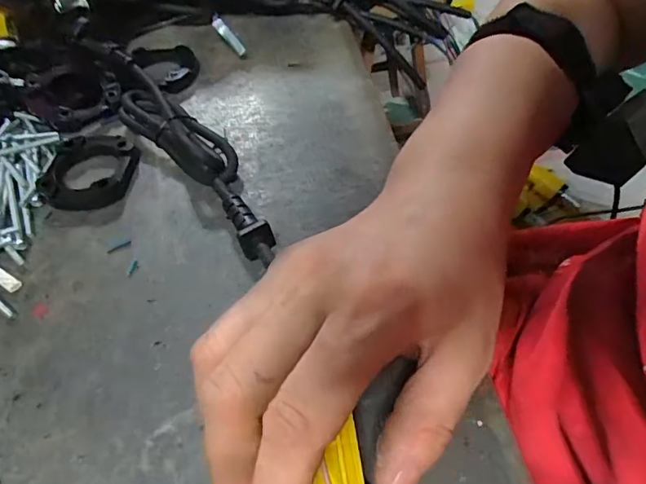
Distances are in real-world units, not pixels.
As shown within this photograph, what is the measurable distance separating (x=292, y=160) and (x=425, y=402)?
7.34 inches

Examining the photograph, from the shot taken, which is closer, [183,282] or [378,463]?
[378,463]

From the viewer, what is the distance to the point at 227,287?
245 millimetres

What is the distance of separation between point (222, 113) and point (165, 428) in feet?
0.692

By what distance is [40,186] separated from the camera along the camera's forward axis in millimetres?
283

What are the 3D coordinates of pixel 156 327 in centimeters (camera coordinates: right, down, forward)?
(-7.9, 4.1, 23.1)

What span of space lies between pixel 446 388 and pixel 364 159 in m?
0.175

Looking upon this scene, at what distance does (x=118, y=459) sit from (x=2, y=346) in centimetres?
8.4

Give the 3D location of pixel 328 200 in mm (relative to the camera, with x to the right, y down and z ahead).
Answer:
(3, -24, 277)

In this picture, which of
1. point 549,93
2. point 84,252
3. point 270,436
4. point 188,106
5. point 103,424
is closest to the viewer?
point 270,436

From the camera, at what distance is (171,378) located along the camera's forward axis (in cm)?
21.2

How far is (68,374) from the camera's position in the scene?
219mm

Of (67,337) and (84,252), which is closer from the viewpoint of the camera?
(67,337)

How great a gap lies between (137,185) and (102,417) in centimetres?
14.0

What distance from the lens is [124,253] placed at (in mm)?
262

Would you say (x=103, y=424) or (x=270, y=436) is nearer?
(x=270, y=436)

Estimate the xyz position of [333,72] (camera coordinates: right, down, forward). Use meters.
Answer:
(0.007, -0.125, 0.356)

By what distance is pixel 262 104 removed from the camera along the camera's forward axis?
336 mm

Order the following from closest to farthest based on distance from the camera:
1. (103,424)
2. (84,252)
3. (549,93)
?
(103,424) → (549,93) → (84,252)

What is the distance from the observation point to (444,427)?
0.502 ft

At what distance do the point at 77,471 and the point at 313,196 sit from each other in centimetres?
17.4

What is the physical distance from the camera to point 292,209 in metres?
0.277

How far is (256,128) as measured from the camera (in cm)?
32.1
